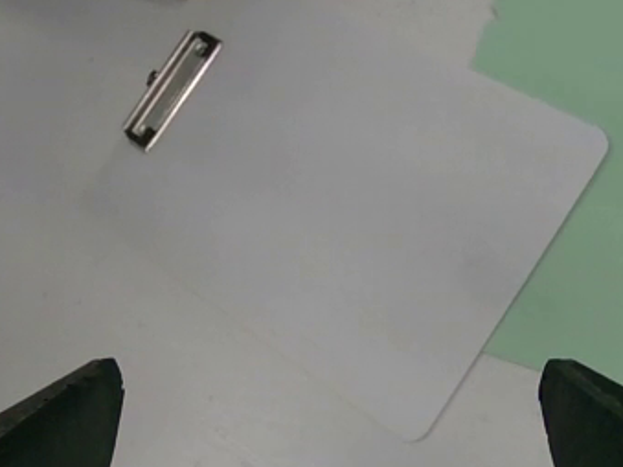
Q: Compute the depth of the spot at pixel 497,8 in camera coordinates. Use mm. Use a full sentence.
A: From where the picture was taken, the spot at pixel 497,8 is about 471 millimeters away.
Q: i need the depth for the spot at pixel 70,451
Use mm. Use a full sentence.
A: The spot at pixel 70,451 appears at a camera distance of 121 millimeters.
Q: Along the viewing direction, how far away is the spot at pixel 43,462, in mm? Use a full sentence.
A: The distance from the camera to the spot at pixel 43,462 is 110 millimeters.
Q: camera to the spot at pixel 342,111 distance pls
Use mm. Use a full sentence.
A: By my estimate, the spot at pixel 342,111 is 488 millimeters from the camera.
